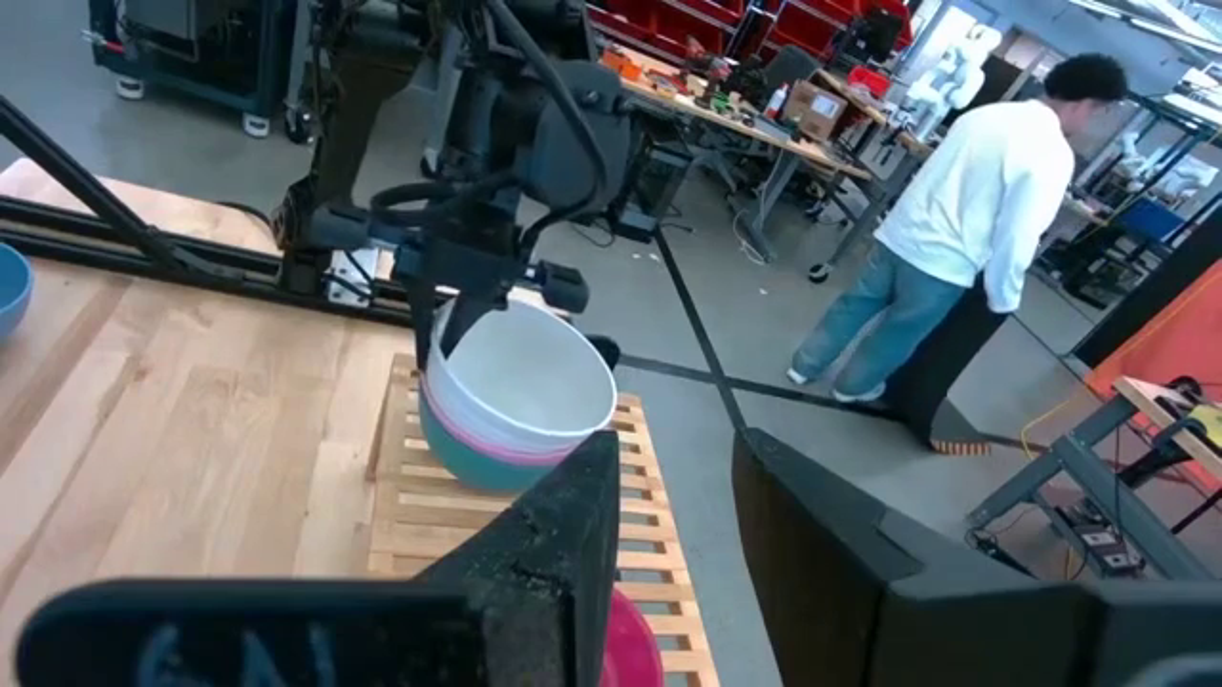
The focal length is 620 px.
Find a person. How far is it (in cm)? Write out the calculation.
Position in the image: (955, 249)
Endpoints: (905, 188), (1026, 269)
Size in pixels = sqrt((1026 - 905)**2 + (269 - 188)**2) = 146 px
Actual size ~ 50.8 cm
Distance = focal length * actual size / size in pixels = 620 * 50.8 / 146 = 215.7 cm
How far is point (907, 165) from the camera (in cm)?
353.0
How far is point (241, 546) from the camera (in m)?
0.550
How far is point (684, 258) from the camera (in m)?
3.475
